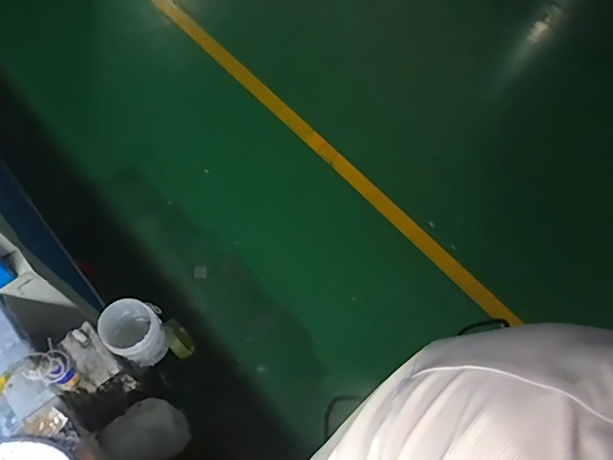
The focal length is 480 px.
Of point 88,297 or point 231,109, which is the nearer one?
point 88,297

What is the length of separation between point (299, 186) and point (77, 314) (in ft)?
3.616

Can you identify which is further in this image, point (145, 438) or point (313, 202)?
point (313, 202)

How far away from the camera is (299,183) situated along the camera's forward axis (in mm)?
1789

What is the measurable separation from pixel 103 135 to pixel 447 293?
55.25 inches

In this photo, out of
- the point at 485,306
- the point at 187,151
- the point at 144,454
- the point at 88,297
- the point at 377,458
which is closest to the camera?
the point at 377,458

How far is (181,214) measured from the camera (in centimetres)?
162.3

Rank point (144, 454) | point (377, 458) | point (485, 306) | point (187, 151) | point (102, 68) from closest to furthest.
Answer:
point (377, 458) < point (144, 454) < point (485, 306) < point (187, 151) < point (102, 68)

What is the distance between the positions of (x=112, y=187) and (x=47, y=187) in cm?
23.8

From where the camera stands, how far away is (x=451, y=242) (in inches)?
65.64

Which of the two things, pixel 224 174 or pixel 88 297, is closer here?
pixel 88 297

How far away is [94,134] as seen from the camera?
184.5 cm

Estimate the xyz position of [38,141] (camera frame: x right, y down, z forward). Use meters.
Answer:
(-0.912, -0.301, 1.647)

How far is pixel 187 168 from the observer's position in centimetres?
183.7

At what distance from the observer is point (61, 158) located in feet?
5.333

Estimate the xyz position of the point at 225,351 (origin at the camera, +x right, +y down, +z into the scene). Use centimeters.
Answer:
(-22.5, 33.9, 134.8)

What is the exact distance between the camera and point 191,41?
2.185 meters

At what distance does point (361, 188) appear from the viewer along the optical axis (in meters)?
1.816

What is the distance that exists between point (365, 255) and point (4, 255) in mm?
1352

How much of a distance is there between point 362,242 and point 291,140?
46.1 cm

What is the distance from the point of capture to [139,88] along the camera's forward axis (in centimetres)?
194.4

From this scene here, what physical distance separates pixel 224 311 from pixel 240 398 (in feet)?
1.274

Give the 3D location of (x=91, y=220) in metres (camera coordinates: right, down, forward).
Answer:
(-0.716, -0.030, 1.615)
